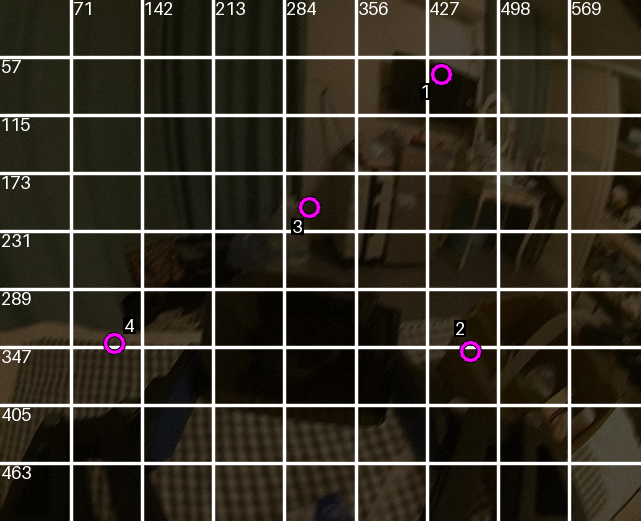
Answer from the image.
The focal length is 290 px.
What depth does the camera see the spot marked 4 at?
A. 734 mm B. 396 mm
B.
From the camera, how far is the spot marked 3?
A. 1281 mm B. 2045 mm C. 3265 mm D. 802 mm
B.
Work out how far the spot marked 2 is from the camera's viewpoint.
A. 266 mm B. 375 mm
B.
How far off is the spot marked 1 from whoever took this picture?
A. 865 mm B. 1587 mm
B.
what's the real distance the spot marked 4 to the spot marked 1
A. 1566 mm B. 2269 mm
B.
